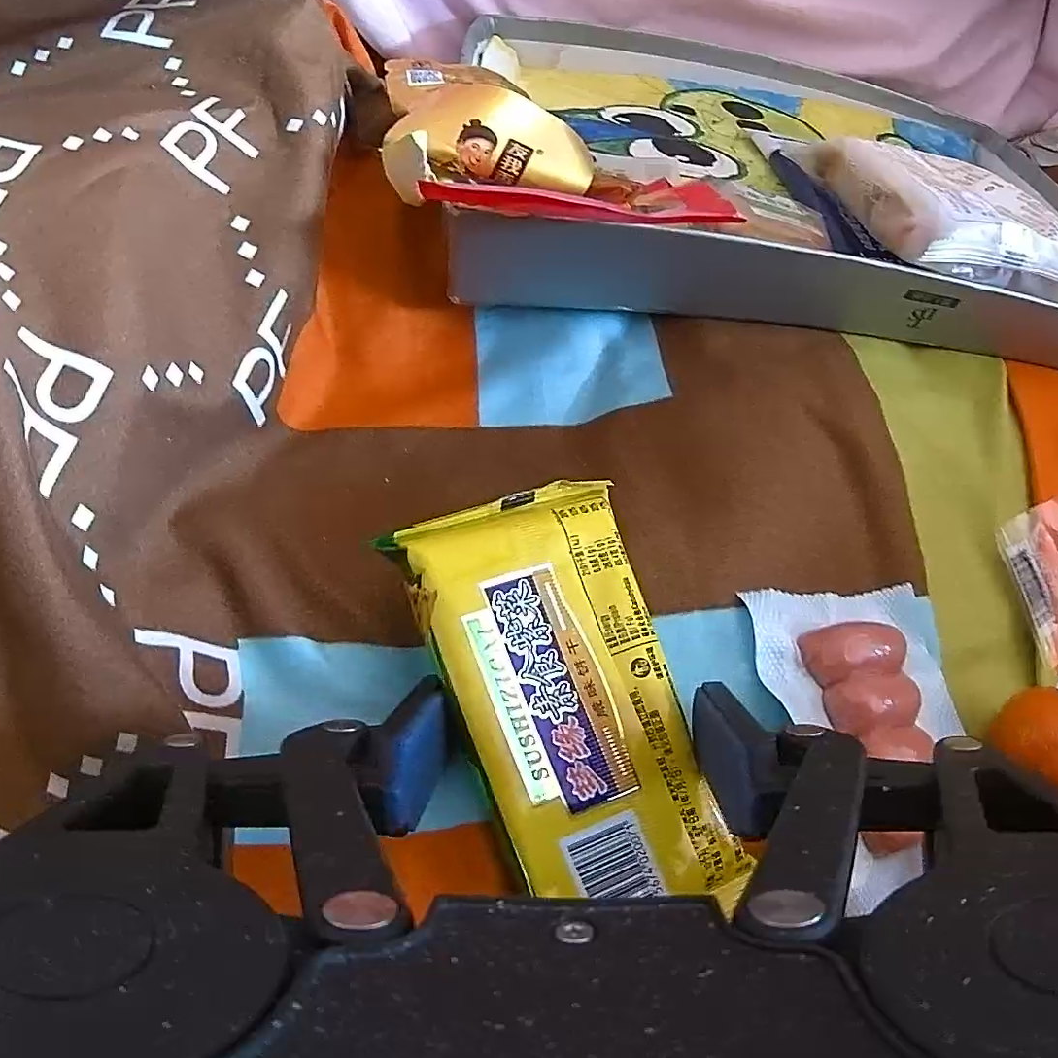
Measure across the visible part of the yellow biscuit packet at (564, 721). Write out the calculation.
True size ≈ 4.2 cm
Edges: (476, 755), (671, 681)
Apparent size = √((671 − 476)² + (755 − 681)²) = 209 px
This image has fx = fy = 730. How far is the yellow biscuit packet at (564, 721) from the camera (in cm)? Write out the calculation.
Distance from the camera = focal length × true size ÷ apparent size = 730 × 4.2 ÷ 209 = 14.7 cm
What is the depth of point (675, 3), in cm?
34.5
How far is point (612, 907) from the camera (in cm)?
6.2
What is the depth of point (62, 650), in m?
0.111
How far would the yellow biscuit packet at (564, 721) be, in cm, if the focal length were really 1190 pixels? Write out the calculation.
Distance from the camera = focal length × true size ÷ apparent size = 1190 × 4.2 ÷ 209 = 23.9 cm
